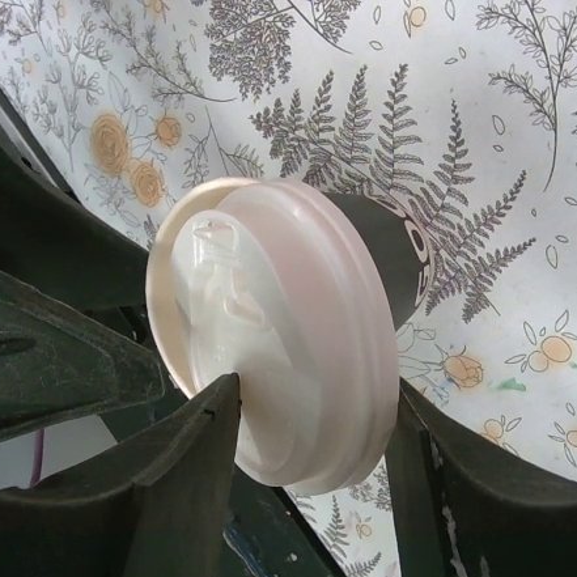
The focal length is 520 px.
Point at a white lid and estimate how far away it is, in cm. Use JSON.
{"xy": [278, 288], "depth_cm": 11.8}
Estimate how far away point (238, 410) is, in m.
0.14
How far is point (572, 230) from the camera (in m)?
0.21
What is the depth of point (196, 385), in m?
0.16
